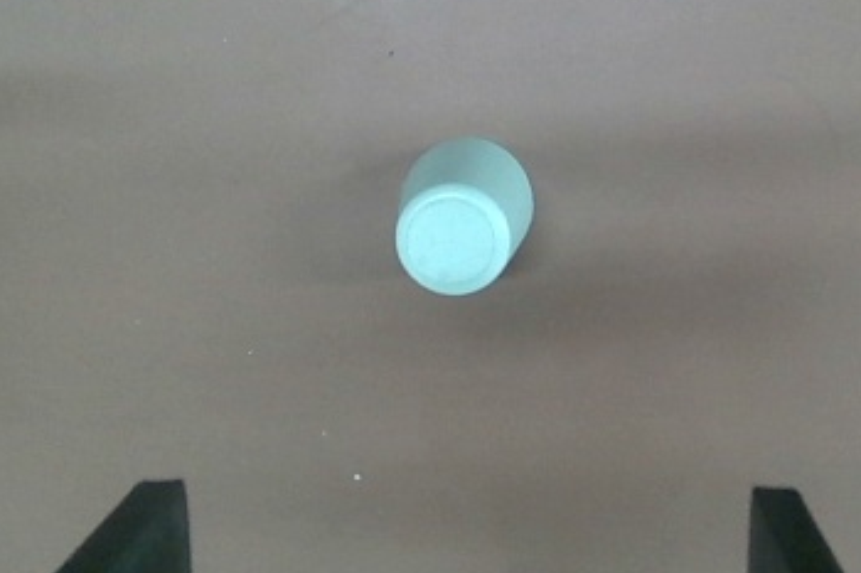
What left-right and up-down translation of the end effector aligns it with the light blue cup at (468, 202), leaving depth alone? Tell me briefly. -> Move 2.1 cm left and 0.8 cm up.
How far is the light blue cup at (468, 202) beyond where the jaws currently end, along the gripper axis? Tell me briefly. -> 28.7 cm ahead.
